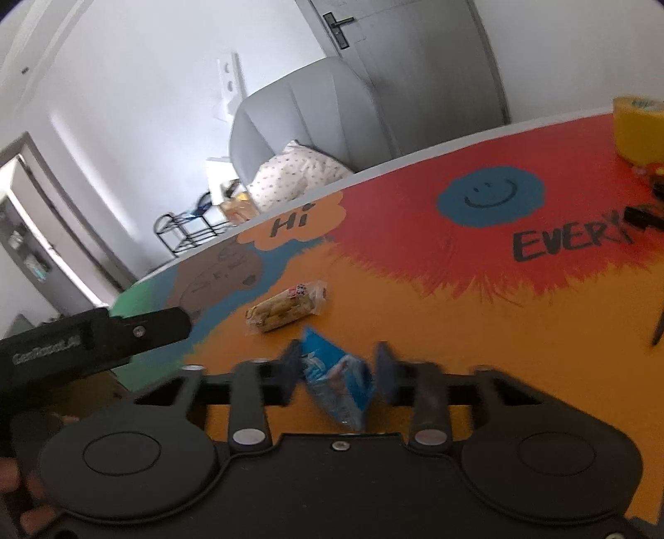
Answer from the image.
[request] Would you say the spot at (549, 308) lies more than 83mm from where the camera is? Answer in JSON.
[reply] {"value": true}
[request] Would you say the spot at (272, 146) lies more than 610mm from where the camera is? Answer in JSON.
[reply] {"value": true}
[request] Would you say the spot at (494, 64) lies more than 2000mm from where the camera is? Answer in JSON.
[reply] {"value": false}
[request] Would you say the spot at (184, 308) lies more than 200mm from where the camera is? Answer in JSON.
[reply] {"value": true}
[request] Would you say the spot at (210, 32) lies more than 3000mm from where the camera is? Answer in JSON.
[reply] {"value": false}
